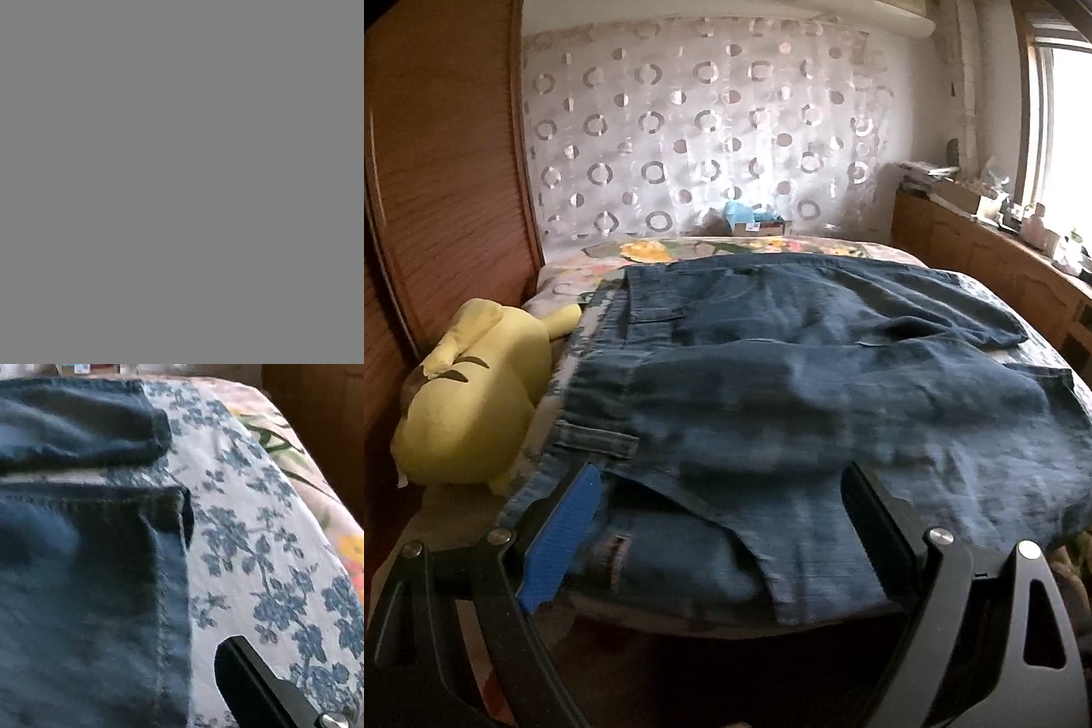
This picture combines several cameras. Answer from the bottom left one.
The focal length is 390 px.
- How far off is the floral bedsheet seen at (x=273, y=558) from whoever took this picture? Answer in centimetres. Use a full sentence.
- The range from the camera to the floral bedsheet seen at (x=273, y=558) is 14.6 cm.
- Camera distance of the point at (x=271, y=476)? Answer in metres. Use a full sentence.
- The point at (x=271, y=476) appears at a camera distance of 0.190 m.
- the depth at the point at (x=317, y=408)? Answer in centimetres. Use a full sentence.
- The point at (x=317, y=408) appears at a camera distance of 169.9 cm.
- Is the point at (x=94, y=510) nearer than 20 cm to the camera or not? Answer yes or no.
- yes
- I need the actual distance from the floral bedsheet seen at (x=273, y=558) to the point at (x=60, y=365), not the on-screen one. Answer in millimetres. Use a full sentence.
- distance from the floral bedsheet seen at (x=273, y=558) to the point at (x=60, y=365) is roughly 2063 mm
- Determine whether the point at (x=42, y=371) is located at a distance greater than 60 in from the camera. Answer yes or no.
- yes
